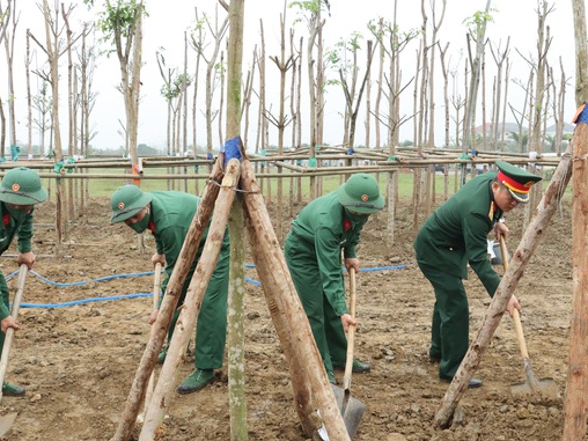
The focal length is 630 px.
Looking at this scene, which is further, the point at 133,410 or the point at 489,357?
the point at 489,357

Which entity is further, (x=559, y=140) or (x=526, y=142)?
(x=526, y=142)

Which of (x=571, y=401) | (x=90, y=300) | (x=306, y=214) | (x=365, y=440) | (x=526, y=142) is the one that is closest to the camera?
(x=571, y=401)

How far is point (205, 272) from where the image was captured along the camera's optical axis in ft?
8.91

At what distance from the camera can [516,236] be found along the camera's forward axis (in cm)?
1032

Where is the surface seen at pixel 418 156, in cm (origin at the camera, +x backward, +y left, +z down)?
(-990, -198, -101)

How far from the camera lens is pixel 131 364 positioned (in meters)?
4.74

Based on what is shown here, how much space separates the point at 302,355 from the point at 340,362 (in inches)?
83.4

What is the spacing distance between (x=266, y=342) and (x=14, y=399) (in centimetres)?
196

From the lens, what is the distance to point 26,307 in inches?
245

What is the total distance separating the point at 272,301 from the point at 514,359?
2.60 meters

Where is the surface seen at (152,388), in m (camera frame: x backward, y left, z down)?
(-3.86, 0.85, 1.01)

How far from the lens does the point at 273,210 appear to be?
12776mm

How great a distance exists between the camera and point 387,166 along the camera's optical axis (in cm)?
859

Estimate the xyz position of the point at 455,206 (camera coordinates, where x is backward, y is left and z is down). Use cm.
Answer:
(-427, -111, -10)

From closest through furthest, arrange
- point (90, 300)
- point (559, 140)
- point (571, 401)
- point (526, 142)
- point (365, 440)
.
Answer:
point (571, 401) < point (365, 440) < point (90, 300) < point (559, 140) < point (526, 142)

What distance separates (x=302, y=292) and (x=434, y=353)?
1.29 m

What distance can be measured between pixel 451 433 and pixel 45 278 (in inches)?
214

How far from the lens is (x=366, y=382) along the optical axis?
450 centimetres

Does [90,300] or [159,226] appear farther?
[90,300]

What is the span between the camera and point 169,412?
3.98m

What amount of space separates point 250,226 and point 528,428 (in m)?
2.09

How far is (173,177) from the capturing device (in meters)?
7.60
